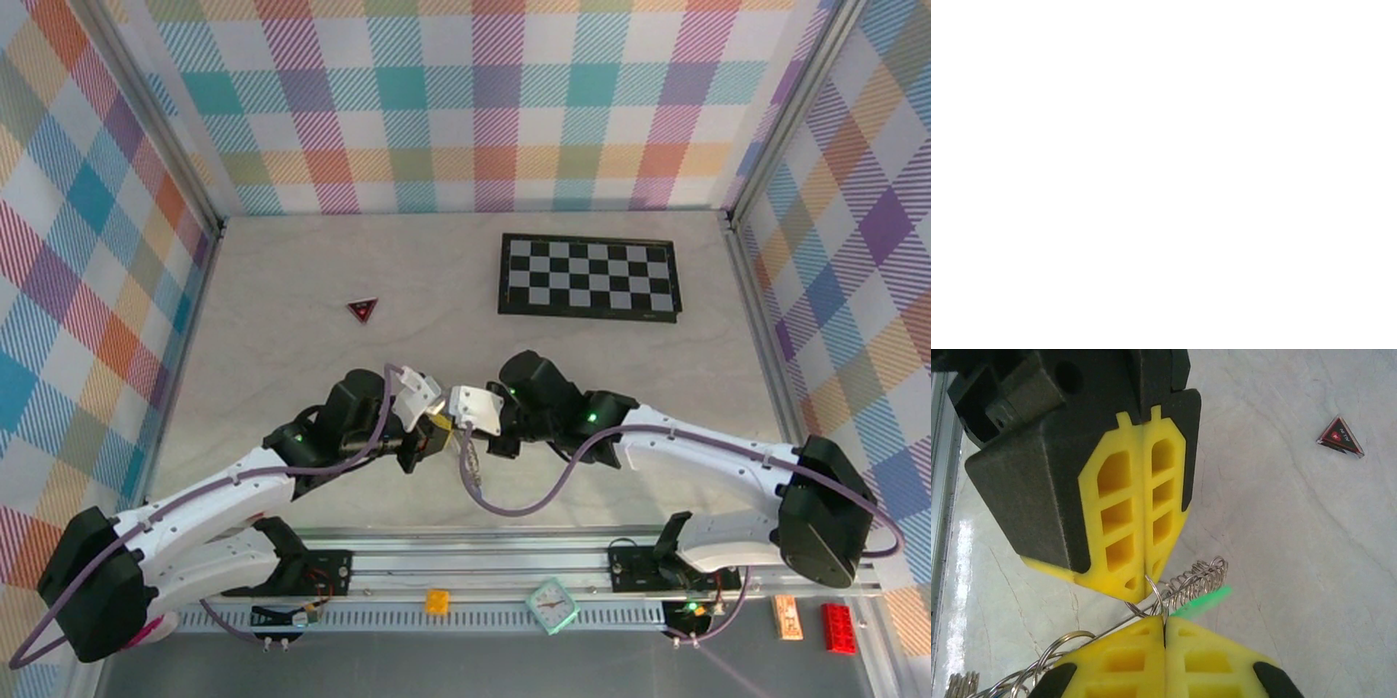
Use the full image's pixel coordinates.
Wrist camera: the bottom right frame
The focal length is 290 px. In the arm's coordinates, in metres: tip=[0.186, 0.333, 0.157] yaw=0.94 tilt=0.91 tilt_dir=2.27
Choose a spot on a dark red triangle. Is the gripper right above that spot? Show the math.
Dark red triangle: at (1340, 436)
Where the gripper would land: (1109, 642)
Offset right in the image ≈ 0.284 m
Offset up in the image ≈ 0.252 m
Image right, in the arm's axes = (cos(yaw), sin(yaw)) = (cos(0.94), sin(0.94)) = (0.590, 0.808)
Image up, in the arm's axes = (-sin(yaw), cos(yaw)) = (-0.808, 0.590)
Move = offset right × image right + offset up × image up = 0.284 × (0.590, 0.808) + 0.252 × (-0.808, 0.590) = (-0.036, 0.378) m
New position = tip + move = (0.186, 0.333) + (-0.036, 0.378) = (0.150, 0.711) m
Distance to move = √((-0.036)² + 0.378²) = 0.380 m
Lined up (within 0.02 m)? 0.380 ≥ 0.02, so no
